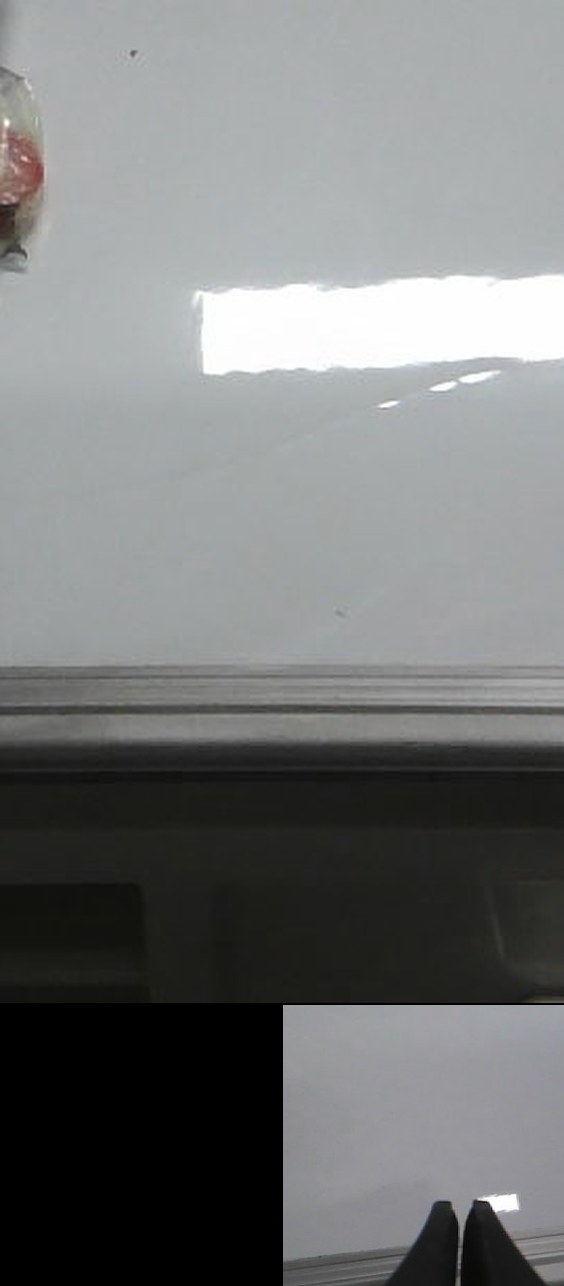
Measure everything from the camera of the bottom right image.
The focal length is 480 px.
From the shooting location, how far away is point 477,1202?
11.0 centimetres

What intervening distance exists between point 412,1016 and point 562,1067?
59mm

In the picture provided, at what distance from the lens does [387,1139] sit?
0.170 meters

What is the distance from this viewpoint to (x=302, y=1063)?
0.552ft

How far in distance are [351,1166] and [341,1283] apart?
3.7 centimetres

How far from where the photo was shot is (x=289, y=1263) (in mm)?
162

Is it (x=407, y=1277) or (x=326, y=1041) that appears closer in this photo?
(x=407, y=1277)

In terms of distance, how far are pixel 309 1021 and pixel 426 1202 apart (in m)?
0.074

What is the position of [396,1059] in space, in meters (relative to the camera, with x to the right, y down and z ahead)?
(-0.010, -0.031, 0.171)

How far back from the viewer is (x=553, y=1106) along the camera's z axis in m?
0.176

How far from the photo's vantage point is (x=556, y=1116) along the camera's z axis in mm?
176

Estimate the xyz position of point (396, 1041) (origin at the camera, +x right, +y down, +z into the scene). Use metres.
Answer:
(-0.010, -0.037, 0.171)

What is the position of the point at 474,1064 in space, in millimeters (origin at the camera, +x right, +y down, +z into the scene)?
(18, -29, 174)

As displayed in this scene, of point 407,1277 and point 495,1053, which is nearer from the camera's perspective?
point 407,1277

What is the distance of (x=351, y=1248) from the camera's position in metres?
0.163

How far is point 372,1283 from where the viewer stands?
0.516 ft

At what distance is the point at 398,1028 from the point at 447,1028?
0.059ft

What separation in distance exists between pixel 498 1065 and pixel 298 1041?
0.233 ft

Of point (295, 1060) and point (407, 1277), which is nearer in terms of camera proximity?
point (407, 1277)

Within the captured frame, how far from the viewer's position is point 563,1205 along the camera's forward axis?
0.173 meters
